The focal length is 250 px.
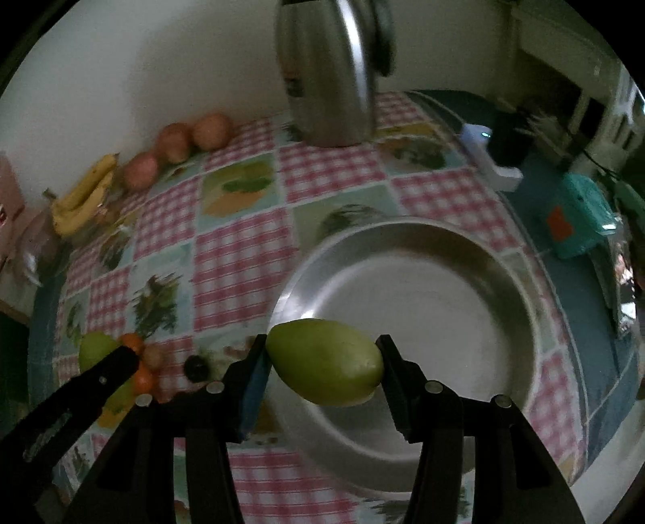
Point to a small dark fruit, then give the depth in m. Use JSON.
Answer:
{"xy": [196, 366], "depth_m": 0.197}

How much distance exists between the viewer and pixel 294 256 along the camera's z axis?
0.817 ft

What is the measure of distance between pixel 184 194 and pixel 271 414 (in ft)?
1.05

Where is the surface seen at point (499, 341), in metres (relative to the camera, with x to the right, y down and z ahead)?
(0.162, 0.059, 0.178)

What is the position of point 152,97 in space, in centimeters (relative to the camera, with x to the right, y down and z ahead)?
(-29.9, -31.7, 27.1)

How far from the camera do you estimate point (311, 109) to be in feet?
0.87

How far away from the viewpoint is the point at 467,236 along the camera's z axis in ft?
0.64

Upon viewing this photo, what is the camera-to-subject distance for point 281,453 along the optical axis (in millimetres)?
173

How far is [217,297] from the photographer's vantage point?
243 mm

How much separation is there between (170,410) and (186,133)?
44.4 cm

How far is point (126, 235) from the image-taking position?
1.034ft

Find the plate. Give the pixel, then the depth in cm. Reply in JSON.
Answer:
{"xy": [403, 250], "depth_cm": 22.3}

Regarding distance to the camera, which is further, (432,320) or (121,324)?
(121,324)

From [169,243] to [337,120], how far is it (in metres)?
0.28

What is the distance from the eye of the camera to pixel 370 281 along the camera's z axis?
0.22 meters

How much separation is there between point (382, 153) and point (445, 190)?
9.8 centimetres

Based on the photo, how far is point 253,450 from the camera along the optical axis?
17.7cm

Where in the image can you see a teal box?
(581,218)

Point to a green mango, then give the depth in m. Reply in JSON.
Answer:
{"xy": [325, 361], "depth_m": 0.094}

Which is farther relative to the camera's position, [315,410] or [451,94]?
[451,94]
